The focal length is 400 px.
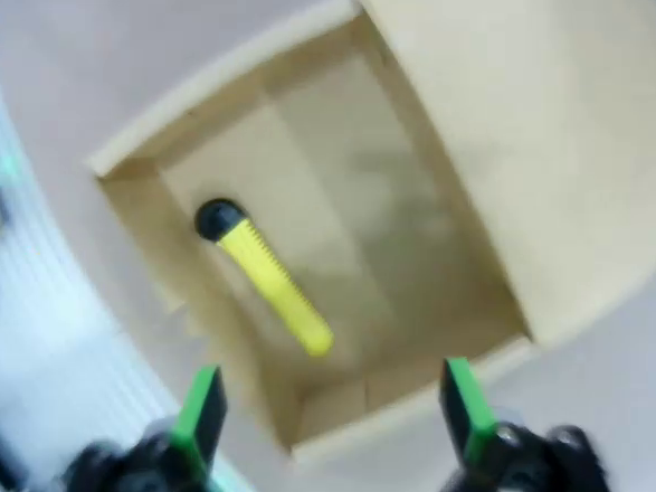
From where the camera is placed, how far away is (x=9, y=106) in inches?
11.38

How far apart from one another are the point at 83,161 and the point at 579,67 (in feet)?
1.233

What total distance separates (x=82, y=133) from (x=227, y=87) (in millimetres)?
173

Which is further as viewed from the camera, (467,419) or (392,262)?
(392,262)

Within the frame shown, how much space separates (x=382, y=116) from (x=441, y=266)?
0.401 ft

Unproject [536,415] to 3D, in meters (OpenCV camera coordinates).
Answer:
(0.201, 0.162, 0.329)

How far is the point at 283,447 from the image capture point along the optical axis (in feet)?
0.815

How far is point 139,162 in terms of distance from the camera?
259mm

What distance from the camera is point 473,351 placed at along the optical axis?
0.824 feet

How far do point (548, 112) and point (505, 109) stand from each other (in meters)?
0.027

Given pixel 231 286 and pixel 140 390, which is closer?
pixel 231 286

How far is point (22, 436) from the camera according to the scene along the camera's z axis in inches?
22.38

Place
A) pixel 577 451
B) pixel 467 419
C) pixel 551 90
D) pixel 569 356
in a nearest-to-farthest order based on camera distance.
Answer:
pixel 577 451
pixel 467 419
pixel 551 90
pixel 569 356

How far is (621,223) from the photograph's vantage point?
0.681ft

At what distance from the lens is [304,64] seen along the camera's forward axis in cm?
27.2

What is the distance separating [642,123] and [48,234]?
641 mm

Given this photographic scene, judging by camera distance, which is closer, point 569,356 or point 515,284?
point 515,284

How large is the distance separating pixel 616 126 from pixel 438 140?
0.390ft

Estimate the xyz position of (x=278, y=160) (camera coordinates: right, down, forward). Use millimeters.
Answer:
(-36, -63, 292)

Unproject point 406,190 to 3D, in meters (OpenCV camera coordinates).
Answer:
(0.057, -0.041, 0.292)

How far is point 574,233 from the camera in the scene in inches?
8.21

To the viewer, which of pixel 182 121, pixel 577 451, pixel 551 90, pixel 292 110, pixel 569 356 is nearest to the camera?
pixel 577 451

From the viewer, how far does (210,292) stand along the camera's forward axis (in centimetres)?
28.5
